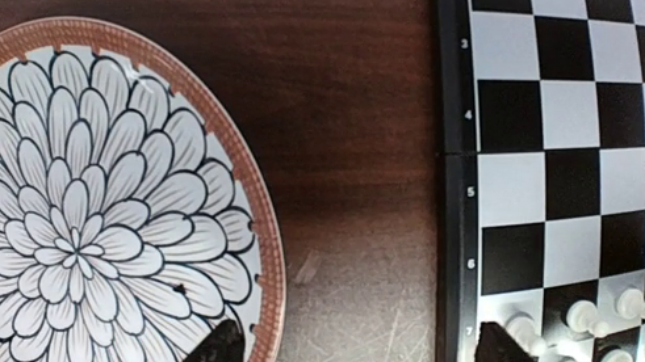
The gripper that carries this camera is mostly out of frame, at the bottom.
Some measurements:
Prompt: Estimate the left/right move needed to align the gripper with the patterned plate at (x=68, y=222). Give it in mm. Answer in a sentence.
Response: The lateral offset of the patterned plate at (x=68, y=222) from the gripper fingertips is 137 mm to the left.

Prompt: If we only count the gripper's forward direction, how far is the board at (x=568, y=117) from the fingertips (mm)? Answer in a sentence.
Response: Only counting the approach direction, the board at (x=568, y=117) is forward of the fingertip plane by 112 mm.

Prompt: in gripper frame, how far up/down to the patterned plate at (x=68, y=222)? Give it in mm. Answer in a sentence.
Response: The up/down move of the end effector in its own frame that lines it up with the patterned plate at (x=68, y=222) is 31 mm down.

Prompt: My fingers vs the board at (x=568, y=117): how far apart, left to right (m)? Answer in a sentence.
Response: Compared with the fingertips, the board at (x=568, y=117) sits off to the side by 0.097 m to the right.

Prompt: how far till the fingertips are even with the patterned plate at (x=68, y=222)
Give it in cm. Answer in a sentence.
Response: Ignoring sideways offset, the patterned plate at (x=68, y=222) is ahead of the fingertips along the gripper's axis by 7.5 cm.

